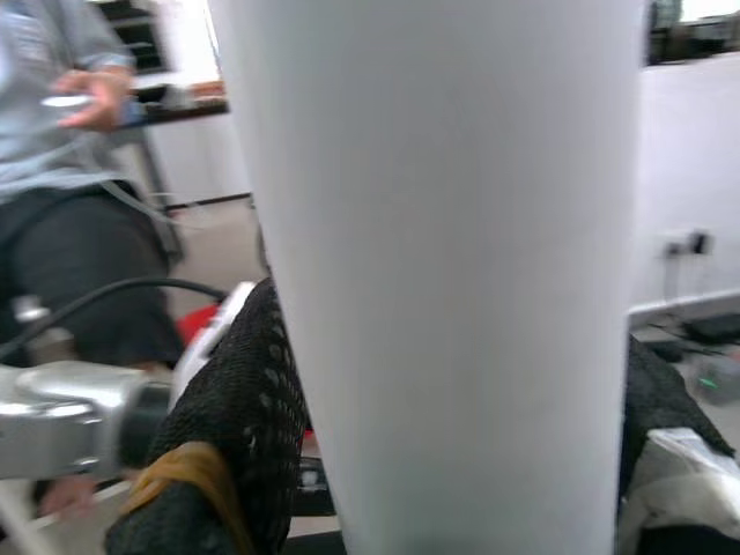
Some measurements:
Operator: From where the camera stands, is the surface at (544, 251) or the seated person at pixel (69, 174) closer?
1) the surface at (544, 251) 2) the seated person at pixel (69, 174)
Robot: 1
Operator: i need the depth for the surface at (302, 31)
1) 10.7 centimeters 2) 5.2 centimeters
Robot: 2
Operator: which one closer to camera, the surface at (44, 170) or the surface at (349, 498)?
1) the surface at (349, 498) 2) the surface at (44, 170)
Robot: 1
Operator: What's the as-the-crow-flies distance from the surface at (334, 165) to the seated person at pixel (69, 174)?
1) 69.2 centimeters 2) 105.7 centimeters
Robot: 2
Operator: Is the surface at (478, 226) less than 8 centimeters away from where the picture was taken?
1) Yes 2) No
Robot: 1
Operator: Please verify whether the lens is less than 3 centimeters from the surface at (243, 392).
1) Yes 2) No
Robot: 2
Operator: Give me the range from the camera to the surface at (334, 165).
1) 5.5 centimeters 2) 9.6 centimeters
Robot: 1
